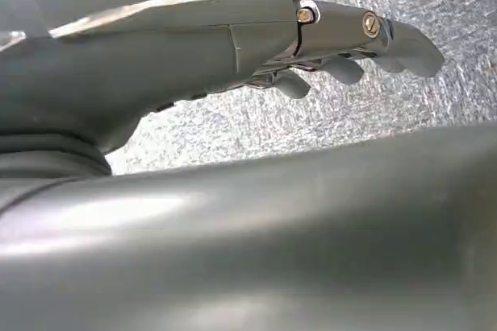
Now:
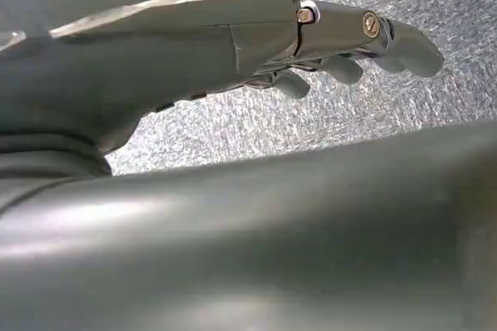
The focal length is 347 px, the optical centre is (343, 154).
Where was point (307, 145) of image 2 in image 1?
[330, 122]
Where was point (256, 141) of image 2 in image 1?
[278, 116]
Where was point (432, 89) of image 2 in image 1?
[465, 68]
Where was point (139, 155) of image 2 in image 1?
[160, 126]
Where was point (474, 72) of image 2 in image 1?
out of view
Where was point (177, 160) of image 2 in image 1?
[197, 133]
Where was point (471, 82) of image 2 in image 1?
out of view
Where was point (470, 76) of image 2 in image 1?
out of view
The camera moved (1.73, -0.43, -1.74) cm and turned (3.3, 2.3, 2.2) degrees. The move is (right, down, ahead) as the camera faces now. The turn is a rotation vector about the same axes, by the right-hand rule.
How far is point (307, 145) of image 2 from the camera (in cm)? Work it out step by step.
Match in image 1: (330, 122)
Lens distortion: small
With the camera's turn undone = (330, 122) rotated by (-3.3, -2.3, -2.2) degrees = (315, 143)
Disparity in x = 315 - 307 = 8 px, too small to triangulate
Depth by eye ≈ 68.7 cm
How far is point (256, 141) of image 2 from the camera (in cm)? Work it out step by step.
Match in image 1: (278, 116)
Lens distortion: small
With the camera's turn undone = (278, 116) rotated by (-3.3, -2.3, -2.2) degrees = (263, 139)
Disparity in x = 263 - 256 = 7 px, too small to triangulate
Depth by eye ≈ 73.6 cm
